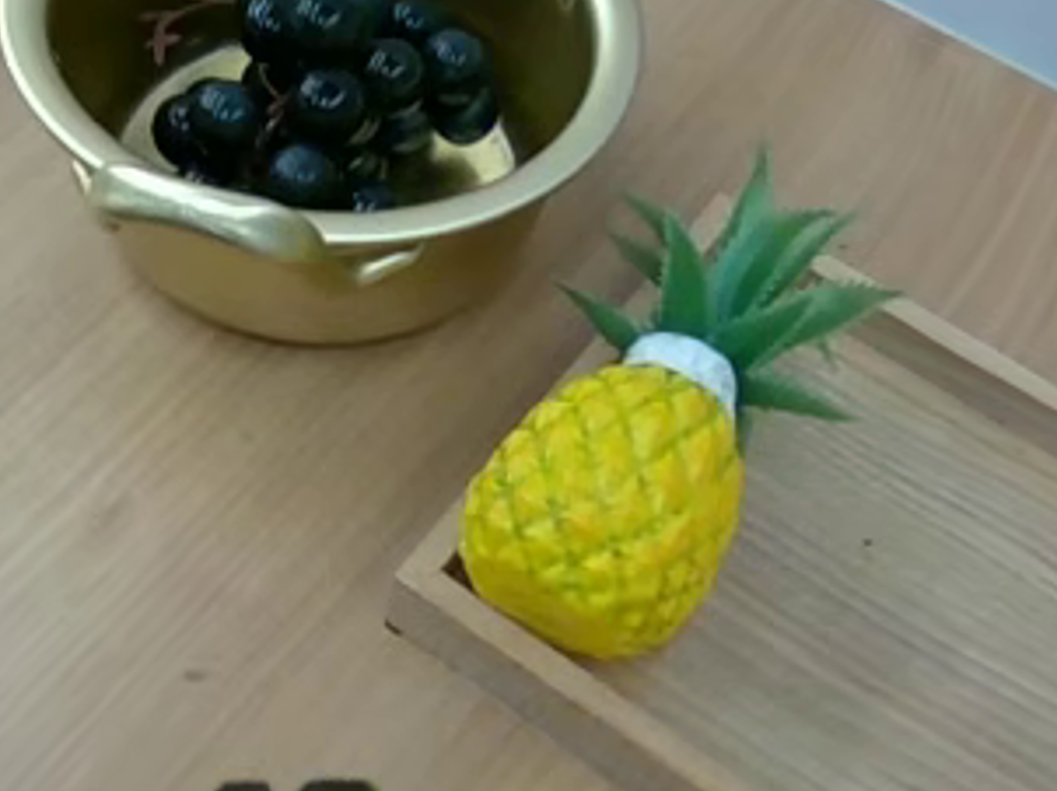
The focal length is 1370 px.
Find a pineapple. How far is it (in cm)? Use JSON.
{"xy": [603, 509], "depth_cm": 28.7}
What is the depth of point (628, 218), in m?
0.421
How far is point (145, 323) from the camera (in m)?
0.381
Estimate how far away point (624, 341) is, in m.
0.334
